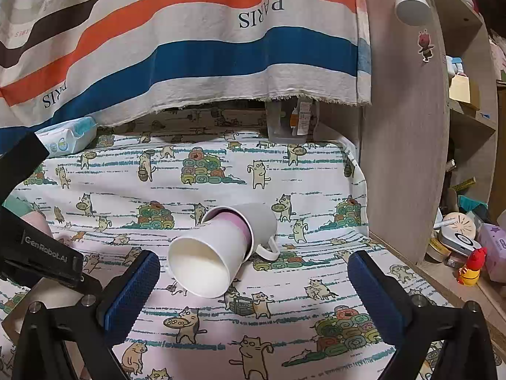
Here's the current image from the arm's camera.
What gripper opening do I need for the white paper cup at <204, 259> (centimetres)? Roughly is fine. 7
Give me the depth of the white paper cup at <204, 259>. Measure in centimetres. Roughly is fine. 27
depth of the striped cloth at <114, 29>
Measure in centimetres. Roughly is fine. 30
